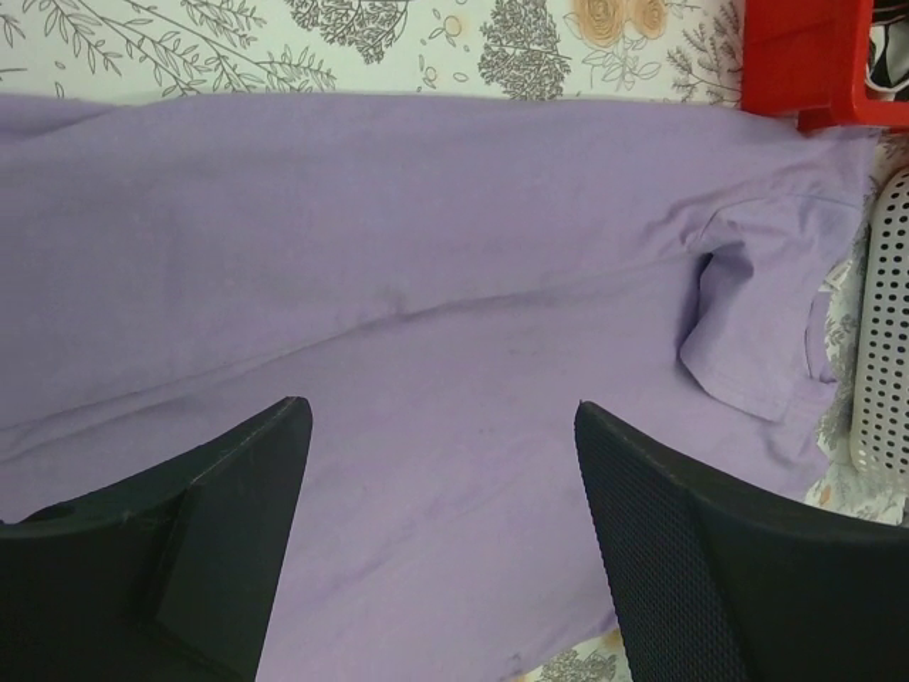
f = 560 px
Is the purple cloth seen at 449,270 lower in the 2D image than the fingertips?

No.

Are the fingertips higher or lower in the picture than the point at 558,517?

The fingertips are higher in the picture.

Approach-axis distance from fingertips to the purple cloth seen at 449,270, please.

Around 129 millimetres to go.

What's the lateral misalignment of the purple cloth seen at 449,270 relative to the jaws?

My estimate is 4 millimetres right.

